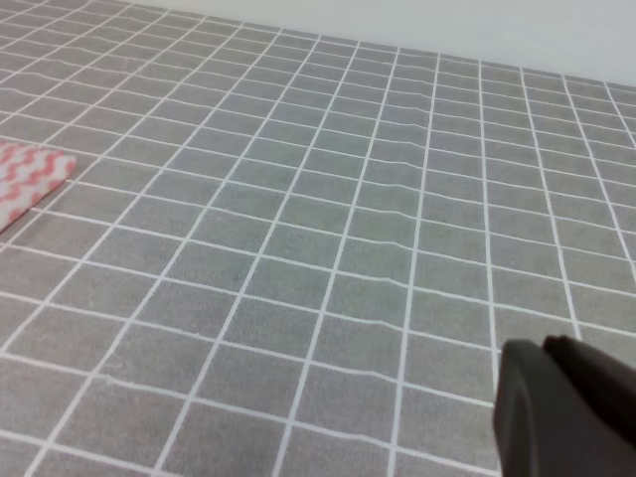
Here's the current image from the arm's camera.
1. Range to the spot at pixel column 332, row 219 in centimetres? Round it.
40 cm
2. is the spot at pixel column 536, row 68 behind the spot at pixel column 152, row 378 depth-wise
Write 1 for yes and 0 for no.
1
3. What distance is the spot at pixel column 288, row 89 from the camera at in centimetres? Round it.
57 cm
